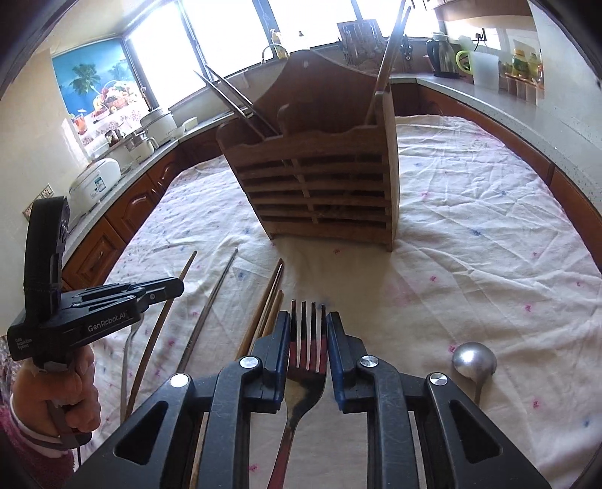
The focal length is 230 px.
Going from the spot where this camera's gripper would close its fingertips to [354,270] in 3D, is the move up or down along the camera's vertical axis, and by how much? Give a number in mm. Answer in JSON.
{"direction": "up", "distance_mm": 26}

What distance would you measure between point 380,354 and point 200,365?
0.152m

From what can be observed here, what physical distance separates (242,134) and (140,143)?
4.914 feet

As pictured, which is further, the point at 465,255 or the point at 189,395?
the point at 465,255

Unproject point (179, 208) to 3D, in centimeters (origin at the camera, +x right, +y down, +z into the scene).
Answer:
(-26.4, -10.3, 42.7)

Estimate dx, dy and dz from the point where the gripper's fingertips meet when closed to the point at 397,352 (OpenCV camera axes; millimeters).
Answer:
(63, 30, 16)

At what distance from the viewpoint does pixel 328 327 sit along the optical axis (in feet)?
0.354

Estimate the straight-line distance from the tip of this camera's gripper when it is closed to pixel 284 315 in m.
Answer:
0.019

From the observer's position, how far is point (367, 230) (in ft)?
0.665

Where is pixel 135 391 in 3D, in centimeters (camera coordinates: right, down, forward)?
(-18.1, 14.2, 16.6)

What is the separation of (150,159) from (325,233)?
4.562 feet

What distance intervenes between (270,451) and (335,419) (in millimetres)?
52

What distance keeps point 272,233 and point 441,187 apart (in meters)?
0.219

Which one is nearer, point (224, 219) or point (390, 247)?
point (390, 247)

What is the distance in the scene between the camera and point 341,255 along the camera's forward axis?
220mm

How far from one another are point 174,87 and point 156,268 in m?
2.250

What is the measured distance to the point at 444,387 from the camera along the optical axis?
0.061 meters

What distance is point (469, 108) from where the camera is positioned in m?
0.433

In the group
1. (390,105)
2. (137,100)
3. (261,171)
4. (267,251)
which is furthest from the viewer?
(137,100)

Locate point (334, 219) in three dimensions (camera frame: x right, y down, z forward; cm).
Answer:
(2.7, -3.6, 21.2)

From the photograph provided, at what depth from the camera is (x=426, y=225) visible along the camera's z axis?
213mm

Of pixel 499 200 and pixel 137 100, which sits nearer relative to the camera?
pixel 499 200

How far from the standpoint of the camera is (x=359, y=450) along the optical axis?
0.105 m

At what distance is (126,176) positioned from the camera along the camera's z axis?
1041mm

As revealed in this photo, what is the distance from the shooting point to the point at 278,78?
17.5 cm

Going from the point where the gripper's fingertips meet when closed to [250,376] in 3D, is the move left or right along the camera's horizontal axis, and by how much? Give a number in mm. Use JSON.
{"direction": "left", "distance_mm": 21}

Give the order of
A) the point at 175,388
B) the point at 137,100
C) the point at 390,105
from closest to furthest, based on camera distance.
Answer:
the point at 175,388 < the point at 390,105 < the point at 137,100
